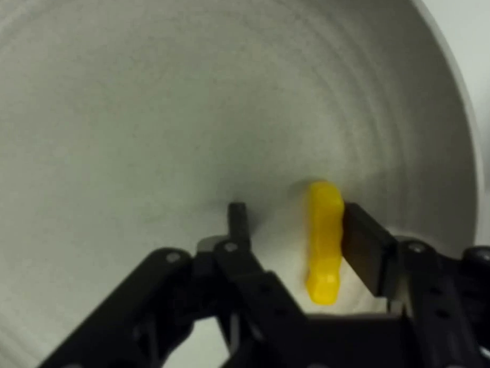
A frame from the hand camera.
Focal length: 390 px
Give me a length estimate for the yellow chip. Answer in cm. No need to be exact. Leave out the unit.
6
Camera-to-whitish plate range in cm? No need to be exact. Leave out the unit.
17
